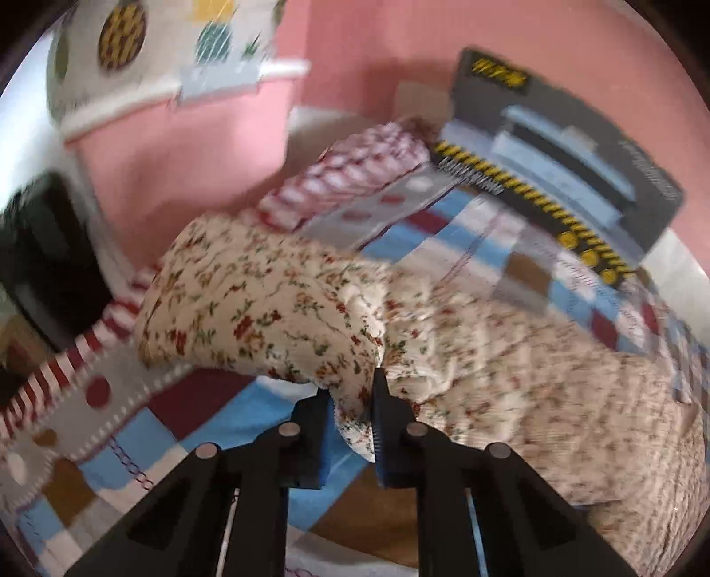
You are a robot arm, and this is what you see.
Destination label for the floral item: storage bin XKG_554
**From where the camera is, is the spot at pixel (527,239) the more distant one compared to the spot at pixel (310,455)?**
yes

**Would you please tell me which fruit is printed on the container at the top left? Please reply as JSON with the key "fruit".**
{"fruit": "pineapple"}

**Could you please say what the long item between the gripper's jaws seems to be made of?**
Soft fabric

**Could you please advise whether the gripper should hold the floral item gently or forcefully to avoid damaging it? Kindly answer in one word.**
Gently

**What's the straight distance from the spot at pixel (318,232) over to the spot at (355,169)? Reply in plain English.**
Somewhere around 16.9 centimetres.

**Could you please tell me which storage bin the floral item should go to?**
Storage bin XKG_554

